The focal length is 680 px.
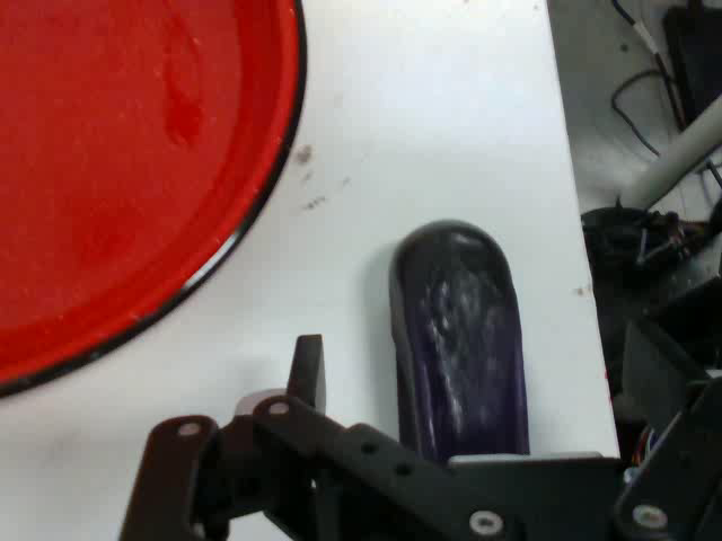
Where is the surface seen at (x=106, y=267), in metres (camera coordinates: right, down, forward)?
(-0.088, -0.001, 0.238)

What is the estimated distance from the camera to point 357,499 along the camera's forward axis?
0.112m

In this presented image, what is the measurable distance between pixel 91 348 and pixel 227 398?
1.98 inches

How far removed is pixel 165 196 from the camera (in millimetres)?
247

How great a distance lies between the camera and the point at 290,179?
10.49 inches

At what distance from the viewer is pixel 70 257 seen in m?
0.238

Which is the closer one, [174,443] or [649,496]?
[649,496]

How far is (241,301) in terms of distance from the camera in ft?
0.816

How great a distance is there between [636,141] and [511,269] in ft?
3.659

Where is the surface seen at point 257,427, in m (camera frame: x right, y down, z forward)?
(-0.020, 0.031, 0.133)

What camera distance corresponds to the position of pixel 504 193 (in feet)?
0.904

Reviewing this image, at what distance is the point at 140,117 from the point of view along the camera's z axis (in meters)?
0.255

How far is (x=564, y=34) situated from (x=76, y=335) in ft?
4.229

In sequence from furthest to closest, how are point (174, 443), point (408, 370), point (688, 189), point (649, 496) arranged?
point (688, 189) > point (408, 370) > point (174, 443) > point (649, 496)

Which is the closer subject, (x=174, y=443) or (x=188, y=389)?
(x=174, y=443)

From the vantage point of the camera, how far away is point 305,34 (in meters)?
0.243

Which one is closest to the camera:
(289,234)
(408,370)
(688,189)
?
(408,370)

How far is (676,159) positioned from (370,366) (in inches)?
38.59

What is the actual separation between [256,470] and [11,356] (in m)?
0.116

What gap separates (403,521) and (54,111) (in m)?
0.216

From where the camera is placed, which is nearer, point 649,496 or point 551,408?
point 649,496

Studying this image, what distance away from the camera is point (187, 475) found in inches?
4.44

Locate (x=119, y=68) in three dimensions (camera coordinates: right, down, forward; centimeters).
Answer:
(-9.1, -7.6, 25.9)
